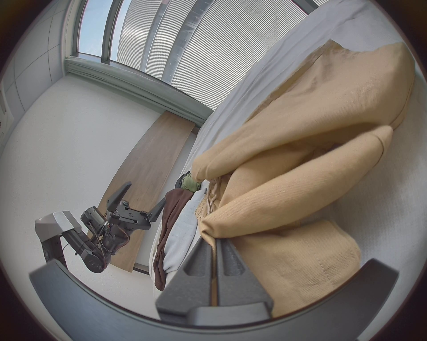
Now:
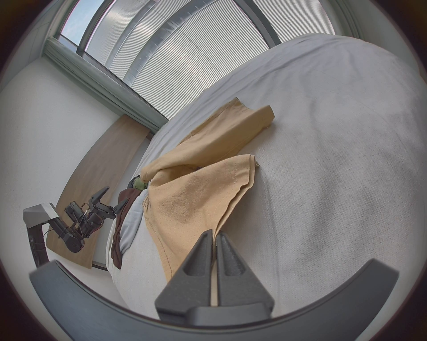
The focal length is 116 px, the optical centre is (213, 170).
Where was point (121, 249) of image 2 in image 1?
[165, 269]
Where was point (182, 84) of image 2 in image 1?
[223, 68]
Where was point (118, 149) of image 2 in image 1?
[164, 146]
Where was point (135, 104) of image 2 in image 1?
[175, 97]
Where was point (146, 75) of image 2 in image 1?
[181, 66]
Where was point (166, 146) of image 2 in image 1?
[221, 131]
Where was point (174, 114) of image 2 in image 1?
[220, 103]
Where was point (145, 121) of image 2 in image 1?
[189, 115]
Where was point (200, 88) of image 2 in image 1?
[244, 69]
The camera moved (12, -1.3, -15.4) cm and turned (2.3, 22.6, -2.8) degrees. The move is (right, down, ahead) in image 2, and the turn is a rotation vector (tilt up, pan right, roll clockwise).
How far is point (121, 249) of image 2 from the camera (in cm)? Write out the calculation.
In image 1: (165, 269)
Lens distortion: too large to triangulate
Estimated depth ≈ 34.2 cm
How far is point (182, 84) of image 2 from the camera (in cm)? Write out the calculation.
In image 1: (223, 68)
Lens distortion: too large to triangulate
Estimated depth ≈ 100.4 cm
